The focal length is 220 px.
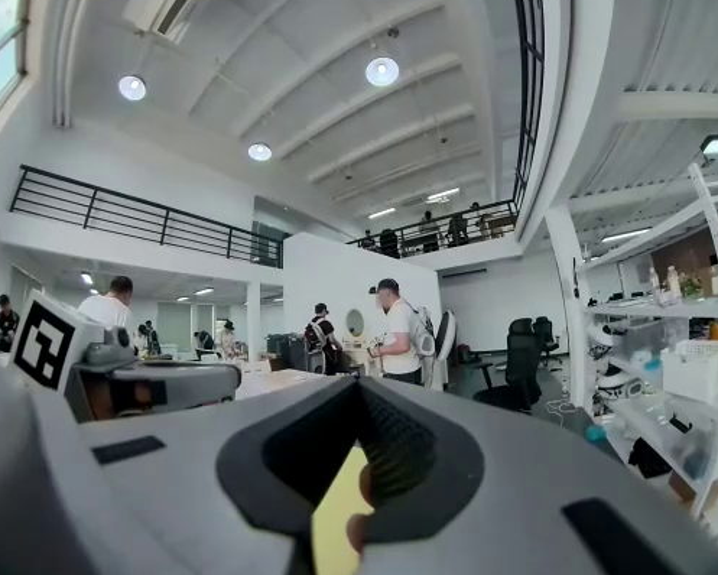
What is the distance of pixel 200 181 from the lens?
404.0 centimetres

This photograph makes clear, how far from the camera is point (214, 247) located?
4.344 meters

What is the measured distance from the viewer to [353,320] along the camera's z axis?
14.382 ft

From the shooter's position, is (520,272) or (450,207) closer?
(520,272)

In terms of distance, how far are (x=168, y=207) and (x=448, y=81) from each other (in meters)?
6.624

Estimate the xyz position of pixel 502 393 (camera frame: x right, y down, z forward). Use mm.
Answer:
(1405, 1078, 1836)

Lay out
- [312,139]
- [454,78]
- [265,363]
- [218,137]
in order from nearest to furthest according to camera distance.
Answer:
[265,363]
[454,78]
[218,137]
[312,139]

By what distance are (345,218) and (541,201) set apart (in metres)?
7.162

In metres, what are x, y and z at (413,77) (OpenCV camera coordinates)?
(1.169, -4.452, 3.360)

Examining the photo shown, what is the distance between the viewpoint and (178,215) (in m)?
3.629

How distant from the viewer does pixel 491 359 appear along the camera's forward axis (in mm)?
4654

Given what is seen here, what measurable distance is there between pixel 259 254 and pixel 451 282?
17.053 feet

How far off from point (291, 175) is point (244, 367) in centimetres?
599.5

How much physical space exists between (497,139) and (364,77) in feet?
10.607

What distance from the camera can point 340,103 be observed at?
4130mm

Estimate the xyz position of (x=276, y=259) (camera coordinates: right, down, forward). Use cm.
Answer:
(-229.7, -76.6, 581.5)

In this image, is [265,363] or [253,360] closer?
[265,363]

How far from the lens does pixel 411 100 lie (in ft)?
13.451

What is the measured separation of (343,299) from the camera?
14.690 ft

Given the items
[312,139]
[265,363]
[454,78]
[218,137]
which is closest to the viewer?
[265,363]

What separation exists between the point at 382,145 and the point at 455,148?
7.654 ft

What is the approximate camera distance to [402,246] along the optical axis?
5.794 metres
